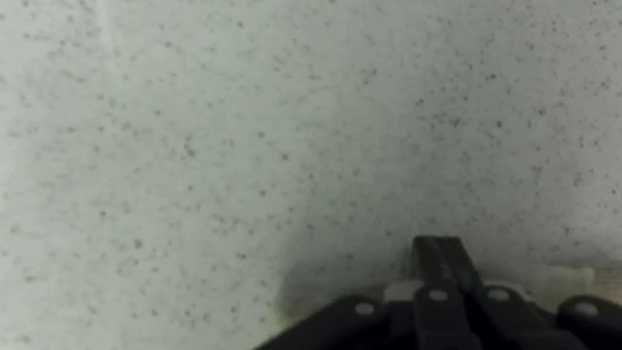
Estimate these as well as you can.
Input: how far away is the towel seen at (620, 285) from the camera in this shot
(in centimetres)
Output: 18.7cm
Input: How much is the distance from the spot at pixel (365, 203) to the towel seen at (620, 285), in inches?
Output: 3.9in
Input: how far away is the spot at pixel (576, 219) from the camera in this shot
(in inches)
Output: 7.9in
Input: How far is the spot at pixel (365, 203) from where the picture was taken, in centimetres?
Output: 17.8cm
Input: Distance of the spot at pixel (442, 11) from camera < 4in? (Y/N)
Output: N
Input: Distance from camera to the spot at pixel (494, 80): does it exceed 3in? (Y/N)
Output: Y
